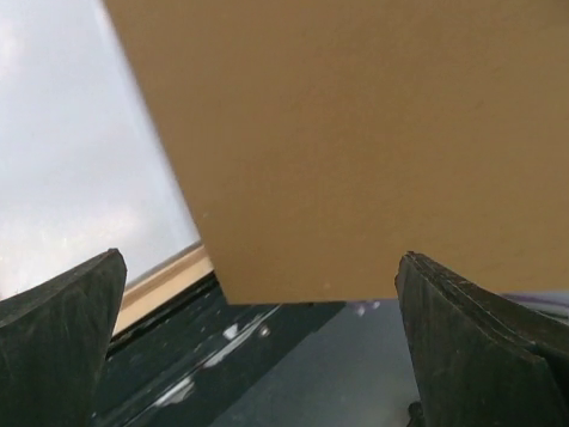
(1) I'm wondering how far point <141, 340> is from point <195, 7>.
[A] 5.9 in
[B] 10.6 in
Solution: B
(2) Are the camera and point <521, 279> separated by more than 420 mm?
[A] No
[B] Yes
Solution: A
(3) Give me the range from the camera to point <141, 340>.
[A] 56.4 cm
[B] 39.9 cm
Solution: B
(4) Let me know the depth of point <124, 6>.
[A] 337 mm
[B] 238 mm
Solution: A
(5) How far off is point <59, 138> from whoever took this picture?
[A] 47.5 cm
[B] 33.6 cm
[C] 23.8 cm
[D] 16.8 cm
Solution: B
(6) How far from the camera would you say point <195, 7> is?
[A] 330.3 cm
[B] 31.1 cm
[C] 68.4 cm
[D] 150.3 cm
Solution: B
